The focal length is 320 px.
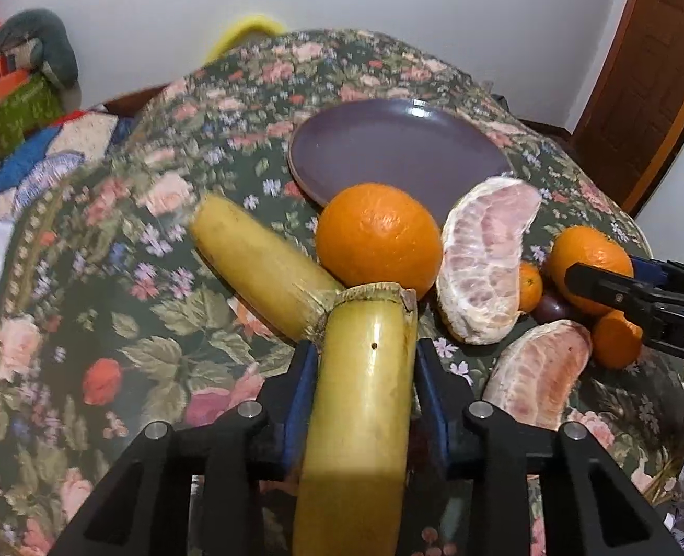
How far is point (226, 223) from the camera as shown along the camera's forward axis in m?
0.16

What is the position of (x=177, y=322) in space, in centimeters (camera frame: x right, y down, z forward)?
(-8.4, 2.3, 14.7)

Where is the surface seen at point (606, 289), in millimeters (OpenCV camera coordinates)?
(138, 7, 126)

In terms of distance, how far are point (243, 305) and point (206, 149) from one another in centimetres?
17.5

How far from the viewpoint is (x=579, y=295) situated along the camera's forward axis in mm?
144

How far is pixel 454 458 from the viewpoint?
63 millimetres

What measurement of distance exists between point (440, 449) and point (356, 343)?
0.152 feet

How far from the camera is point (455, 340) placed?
0.16m

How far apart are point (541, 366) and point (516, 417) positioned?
3.0 centimetres

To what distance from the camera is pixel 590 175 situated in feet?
5.37

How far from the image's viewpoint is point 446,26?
3.786 ft

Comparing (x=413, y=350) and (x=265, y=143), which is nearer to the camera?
(x=413, y=350)

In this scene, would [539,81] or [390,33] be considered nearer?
[390,33]

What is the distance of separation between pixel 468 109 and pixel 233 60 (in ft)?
1.42

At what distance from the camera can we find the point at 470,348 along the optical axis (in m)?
0.15

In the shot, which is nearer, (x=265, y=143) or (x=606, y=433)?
(x=606, y=433)

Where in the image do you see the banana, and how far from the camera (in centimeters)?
(361, 432), 8.6 centimeters

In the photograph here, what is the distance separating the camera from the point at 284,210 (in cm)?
21.3
